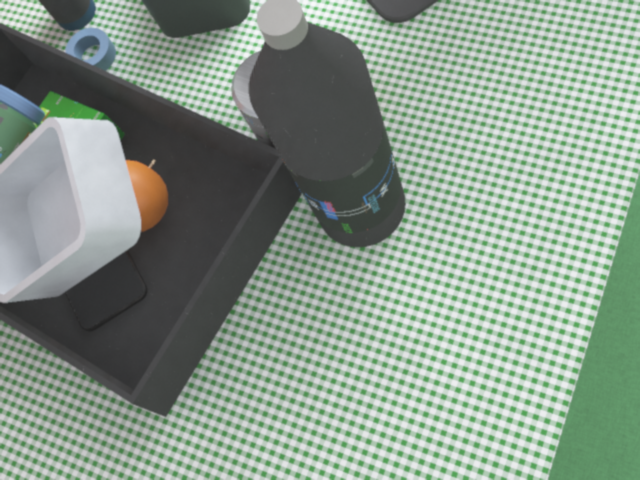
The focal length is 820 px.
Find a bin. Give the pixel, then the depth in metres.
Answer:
(53, 211), 0.775 metres

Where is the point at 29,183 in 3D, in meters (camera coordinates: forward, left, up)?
(0.781, 0.276, 0.054)

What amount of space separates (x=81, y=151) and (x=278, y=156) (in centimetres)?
17.8

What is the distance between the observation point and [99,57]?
0.911 metres

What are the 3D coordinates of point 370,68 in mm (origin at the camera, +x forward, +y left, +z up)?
(854, -53, 178)

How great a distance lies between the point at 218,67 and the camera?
89.5 cm

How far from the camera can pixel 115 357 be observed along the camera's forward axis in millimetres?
797

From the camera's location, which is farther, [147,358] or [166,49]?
[166,49]

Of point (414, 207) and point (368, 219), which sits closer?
point (368, 219)

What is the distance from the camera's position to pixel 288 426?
2.430ft

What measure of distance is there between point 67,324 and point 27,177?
155mm

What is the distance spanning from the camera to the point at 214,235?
0.821 m

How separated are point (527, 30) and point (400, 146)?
0.177 m

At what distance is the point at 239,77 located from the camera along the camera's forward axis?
2.464 ft

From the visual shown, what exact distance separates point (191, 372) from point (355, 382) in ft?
0.515

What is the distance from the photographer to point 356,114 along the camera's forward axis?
58.0 centimetres

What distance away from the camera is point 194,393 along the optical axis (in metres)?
0.771

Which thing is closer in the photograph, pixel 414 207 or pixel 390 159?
pixel 390 159
